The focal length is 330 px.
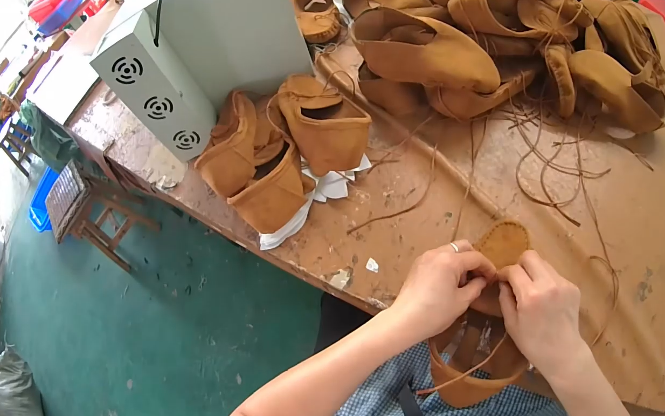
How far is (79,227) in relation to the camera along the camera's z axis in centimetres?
104.3

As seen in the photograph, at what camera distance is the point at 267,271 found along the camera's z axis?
1189mm

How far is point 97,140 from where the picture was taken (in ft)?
2.332

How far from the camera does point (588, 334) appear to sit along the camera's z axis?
304 millimetres

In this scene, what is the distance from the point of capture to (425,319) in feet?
0.969

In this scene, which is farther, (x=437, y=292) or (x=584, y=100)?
(x=584, y=100)

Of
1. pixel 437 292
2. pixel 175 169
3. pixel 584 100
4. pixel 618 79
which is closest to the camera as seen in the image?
pixel 437 292

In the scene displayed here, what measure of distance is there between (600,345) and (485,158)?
0.319 metres

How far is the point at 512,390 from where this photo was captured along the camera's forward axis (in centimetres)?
39.8

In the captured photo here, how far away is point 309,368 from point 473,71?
0.422m

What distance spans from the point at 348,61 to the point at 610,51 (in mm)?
532

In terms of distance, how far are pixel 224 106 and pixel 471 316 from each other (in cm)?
54.1

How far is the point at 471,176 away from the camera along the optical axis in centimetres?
44.4

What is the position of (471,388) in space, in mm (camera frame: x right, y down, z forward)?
(140, 185, 280)

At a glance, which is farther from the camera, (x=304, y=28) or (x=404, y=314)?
(x=304, y=28)

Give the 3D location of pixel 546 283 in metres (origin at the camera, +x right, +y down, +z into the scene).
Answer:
(0.199, 0.070, 0.257)

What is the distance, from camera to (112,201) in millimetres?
1329

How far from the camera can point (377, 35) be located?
1.558 feet

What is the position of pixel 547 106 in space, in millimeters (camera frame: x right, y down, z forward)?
(357, -174, 451)

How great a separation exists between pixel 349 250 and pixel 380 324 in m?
0.148

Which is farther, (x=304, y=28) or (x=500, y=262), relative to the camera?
(x=304, y=28)

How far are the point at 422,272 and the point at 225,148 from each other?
302mm

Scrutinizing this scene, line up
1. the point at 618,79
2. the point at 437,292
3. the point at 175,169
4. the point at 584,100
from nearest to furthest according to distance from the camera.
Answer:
the point at 437,292, the point at 618,79, the point at 584,100, the point at 175,169
